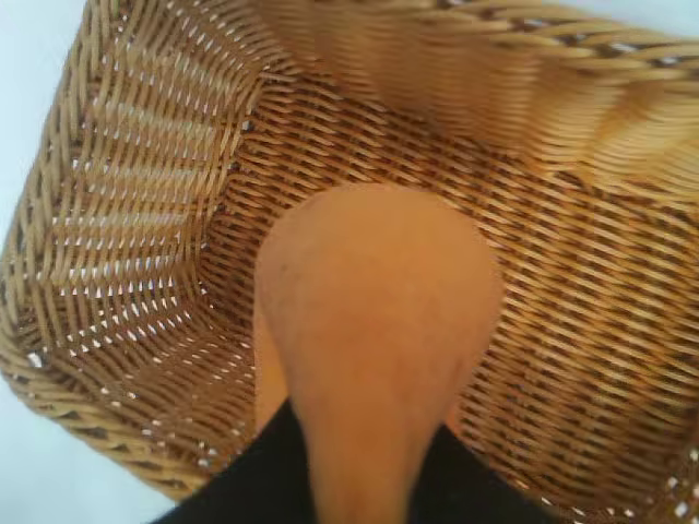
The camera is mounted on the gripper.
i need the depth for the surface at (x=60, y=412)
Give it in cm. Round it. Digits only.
20

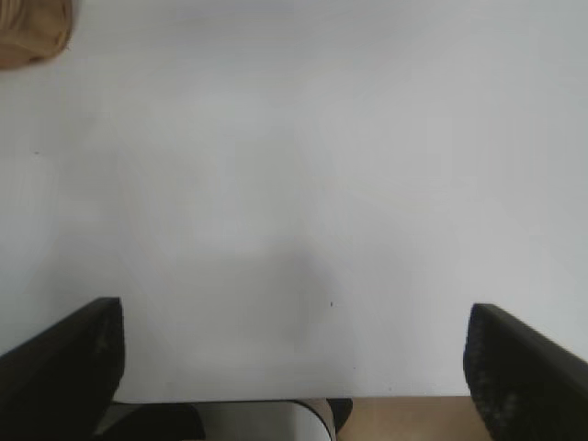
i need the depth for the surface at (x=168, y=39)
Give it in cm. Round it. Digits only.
32

